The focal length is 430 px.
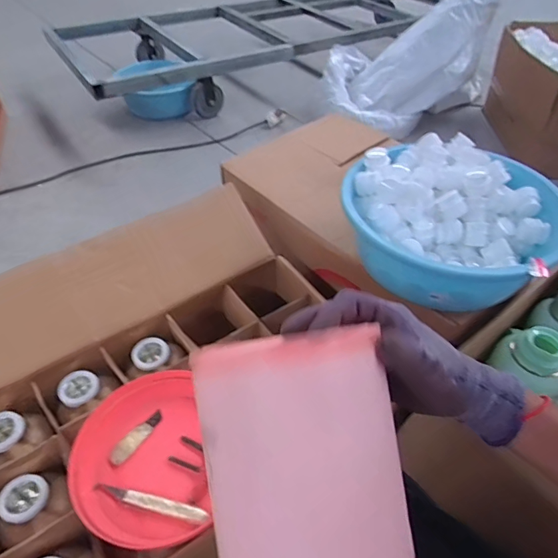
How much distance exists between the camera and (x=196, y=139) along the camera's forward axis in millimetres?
1732

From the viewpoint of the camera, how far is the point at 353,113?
5.577 ft

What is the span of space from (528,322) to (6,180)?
164.3cm

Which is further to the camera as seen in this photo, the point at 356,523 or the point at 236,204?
the point at 236,204

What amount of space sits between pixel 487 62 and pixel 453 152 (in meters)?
1.382

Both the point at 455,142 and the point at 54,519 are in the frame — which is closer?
the point at 54,519

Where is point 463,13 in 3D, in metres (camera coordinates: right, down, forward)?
(0.640, -0.920, 1.511)

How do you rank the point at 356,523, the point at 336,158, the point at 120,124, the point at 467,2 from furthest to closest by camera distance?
the point at 120,124 > the point at 467,2 > the point at 336,158 > the point at 356,523

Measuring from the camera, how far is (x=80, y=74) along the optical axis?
1597 mm

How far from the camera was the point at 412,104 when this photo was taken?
5.207ft

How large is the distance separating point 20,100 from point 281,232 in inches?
66.11

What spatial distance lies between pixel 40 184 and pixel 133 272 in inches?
38.05

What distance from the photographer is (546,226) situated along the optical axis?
0.701 m

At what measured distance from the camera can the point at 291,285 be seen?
0.887 meters

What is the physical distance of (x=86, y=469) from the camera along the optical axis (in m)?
0.586

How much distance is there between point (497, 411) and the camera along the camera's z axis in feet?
1.029

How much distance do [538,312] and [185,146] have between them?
1368 millimetres

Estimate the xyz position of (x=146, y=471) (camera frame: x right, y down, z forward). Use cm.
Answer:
(-18.5, 26.9, 60.5)

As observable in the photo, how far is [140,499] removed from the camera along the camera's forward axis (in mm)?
556

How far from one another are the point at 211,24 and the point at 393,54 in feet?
3.130

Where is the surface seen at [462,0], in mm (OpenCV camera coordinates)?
(644, -976, 1527)

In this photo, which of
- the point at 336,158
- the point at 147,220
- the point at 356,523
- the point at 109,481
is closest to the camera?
the point at 356,523

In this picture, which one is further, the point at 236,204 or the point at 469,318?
the point at 236,204
